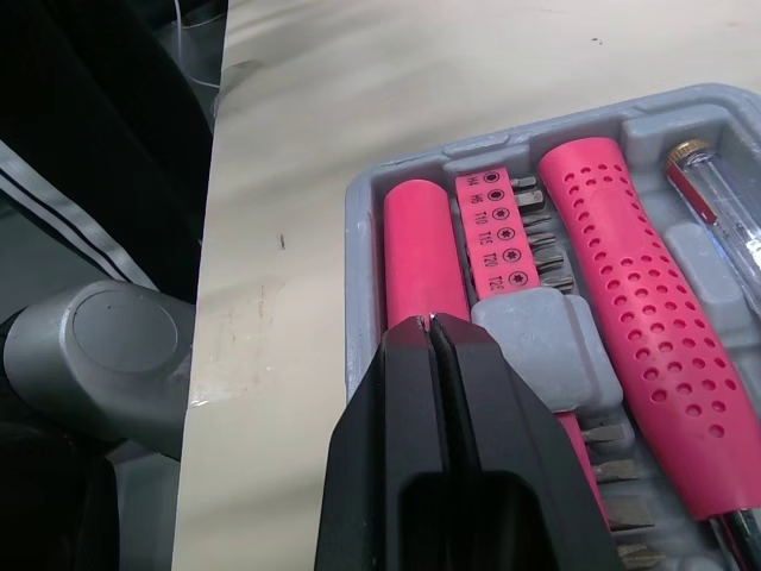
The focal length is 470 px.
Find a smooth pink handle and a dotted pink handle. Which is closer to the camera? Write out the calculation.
Smooth pink handle: at (422, 255), depth ≈ 12.9 cm
Dotted pink handle: at (630, 299), depth ≈ 10.5 cm
Compare the depths: 10.5 < 12.9
Closer: dotted pink handle
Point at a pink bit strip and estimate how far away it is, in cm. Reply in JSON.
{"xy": [505, 232], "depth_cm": 13.0}
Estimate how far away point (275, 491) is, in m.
0.12
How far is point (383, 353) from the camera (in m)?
0.08
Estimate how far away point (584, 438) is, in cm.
10.2
